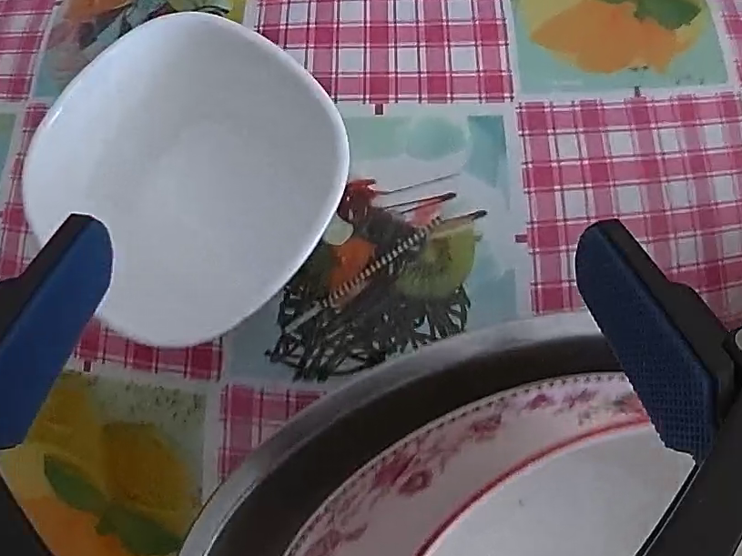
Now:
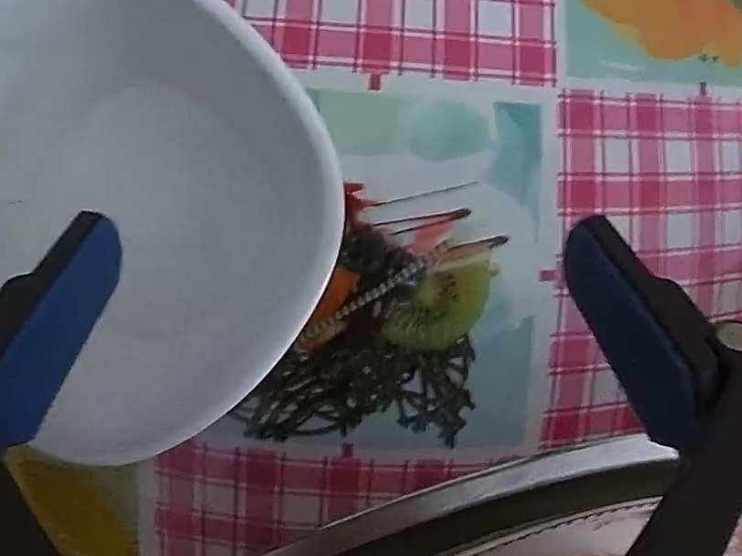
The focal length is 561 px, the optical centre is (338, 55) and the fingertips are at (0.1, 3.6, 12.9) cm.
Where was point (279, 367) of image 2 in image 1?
[317, 318]
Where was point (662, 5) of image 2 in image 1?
[594, 33]
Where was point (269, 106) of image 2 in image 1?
[311, 121]
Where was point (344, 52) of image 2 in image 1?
[356, 91]
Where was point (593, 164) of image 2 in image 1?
[549, 154]
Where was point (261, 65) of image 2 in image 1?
[308, 91]
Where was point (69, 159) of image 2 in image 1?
[155, 180]
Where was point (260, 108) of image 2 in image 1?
[304, 123]
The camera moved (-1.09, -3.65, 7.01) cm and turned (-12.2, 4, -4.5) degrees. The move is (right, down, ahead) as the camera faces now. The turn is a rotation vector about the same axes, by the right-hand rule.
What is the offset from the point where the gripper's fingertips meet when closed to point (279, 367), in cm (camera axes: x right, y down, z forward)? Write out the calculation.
Match in image 1: (317, 318)
Lens distortion: large, but it has little effect on this depth
Corrected for the turn = (317, 318) rotated by (12.2, -4, 4.5) degrees = (266, 181)
Shift in y = 181 − 367 = -186 px
Pixels from centre = 181 − 55 = 126 px
Depth = (focal length × move down − pixels from centre × move ahead) ÷ shift = (561 × (-3.65) − 126 × 7.01) ÷ (-186) = (-2047.65 − 883.26) ÷ (-186) = -2930.91 ÷ (-186) = 15.8 cm
Right of the camera ≈ -1.9 cm
Down from the camera ≈ 9.9 cm
Offset = (right, down, depth) − fingertips = (-1.9, 9.9, 15.8) − (0.1, 3.6, 12.9) = (-2.0, 6.3, 2.9) cm
Is that point where the fingertips would close? no
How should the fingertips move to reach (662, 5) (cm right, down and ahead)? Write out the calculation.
Match in image 1: (594, 33)
Lens distortion: too large to triangulate
Depth by eye ≈ 18.3 cm
Right of the camera ≈ 12.0 cm
Down from the camera ≈ -1.9 cm
Offset = (right, down, depth) − fingertips = (12.0, -1.9, 18.3) − (0.1, 3.6, 12.9) = (11.9, -5.5, 5.4) cm
Is that point where the fingertips would close? no
